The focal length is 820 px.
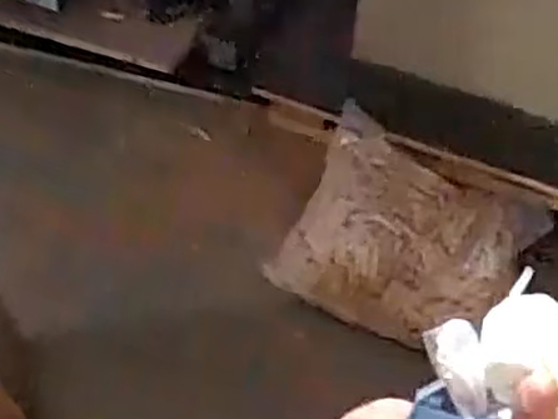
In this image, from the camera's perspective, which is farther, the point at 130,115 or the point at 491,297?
the point at 130,115

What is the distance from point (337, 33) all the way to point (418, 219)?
312 mm

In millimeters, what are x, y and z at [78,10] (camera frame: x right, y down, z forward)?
(-303, -300, 1218)

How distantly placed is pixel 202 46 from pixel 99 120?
10.35 inches

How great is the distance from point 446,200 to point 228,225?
0.373m

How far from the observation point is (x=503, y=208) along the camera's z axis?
1095 mm

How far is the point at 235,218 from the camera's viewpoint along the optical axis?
1.324 meters

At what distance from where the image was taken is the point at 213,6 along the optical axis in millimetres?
1227

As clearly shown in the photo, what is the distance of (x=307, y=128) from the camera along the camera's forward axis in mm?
1169

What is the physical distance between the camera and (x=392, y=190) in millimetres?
1100

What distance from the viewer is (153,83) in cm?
130.6

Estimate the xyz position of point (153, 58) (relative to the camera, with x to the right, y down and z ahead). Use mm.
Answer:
(-194, -234, 1255)

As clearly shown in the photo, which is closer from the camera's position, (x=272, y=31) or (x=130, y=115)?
(x=272, y=31)

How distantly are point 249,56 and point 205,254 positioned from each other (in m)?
0.329

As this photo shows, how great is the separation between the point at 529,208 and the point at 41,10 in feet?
2.483

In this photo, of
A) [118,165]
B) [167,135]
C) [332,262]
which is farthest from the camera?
[118,165]

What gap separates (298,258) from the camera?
3.599ft

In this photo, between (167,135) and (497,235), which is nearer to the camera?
(497,235)

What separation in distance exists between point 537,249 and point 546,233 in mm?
26

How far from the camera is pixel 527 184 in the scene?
1093 millimetres

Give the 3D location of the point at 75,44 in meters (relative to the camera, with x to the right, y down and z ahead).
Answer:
(-0.315, -0.256, 1.254)

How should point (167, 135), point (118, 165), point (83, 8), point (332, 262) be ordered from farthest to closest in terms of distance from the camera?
point (118, 165), point (167, 135), point (83, 8), point (332, 262)

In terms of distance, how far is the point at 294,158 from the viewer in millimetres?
1200
